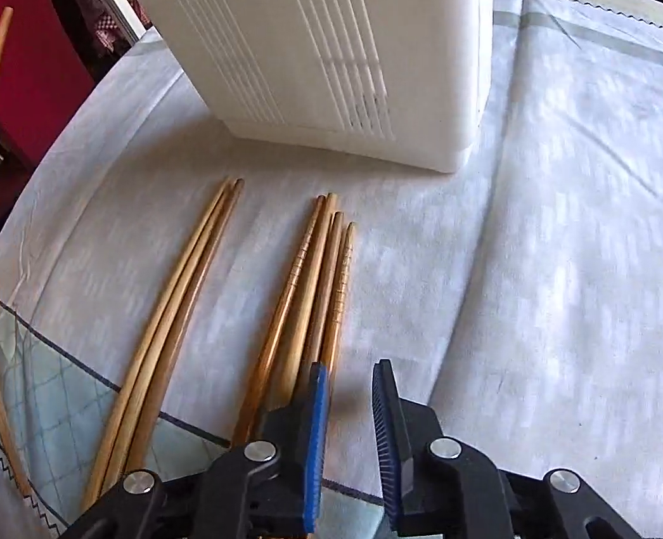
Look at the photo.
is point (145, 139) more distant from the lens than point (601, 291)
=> yes
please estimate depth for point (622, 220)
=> Approximately 13.0 cm.
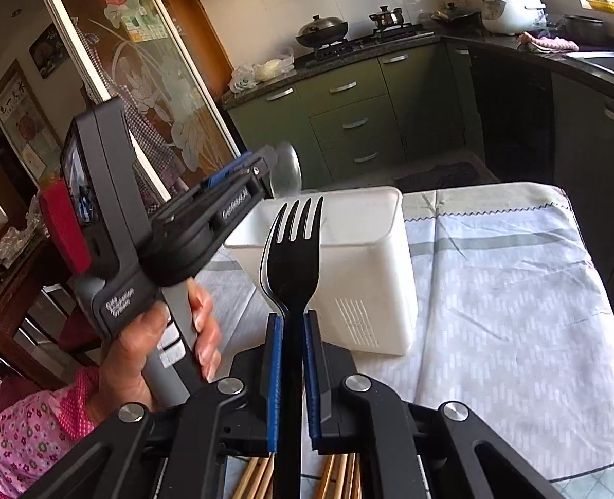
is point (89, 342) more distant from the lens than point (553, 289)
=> yes
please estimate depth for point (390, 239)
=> Approximately 19.8 cm.
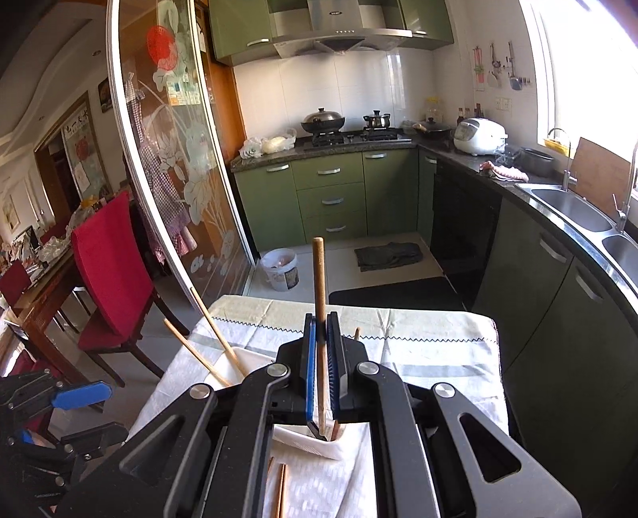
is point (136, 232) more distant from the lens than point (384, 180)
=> no
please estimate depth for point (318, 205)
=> Approximately 169.8 cm.
